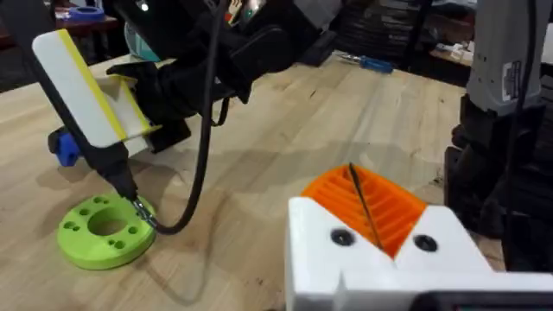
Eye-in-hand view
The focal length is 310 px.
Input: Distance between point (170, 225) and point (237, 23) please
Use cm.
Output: Roughly 22.2 centimetres.
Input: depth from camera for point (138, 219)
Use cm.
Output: 32.7 centimetres or so.
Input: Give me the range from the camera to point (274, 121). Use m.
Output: Estimated at 0.568 metres.
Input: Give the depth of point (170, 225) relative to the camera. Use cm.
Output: Around 34.8 centimetres.
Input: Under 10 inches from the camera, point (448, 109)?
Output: No.
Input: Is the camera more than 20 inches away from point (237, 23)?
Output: No.
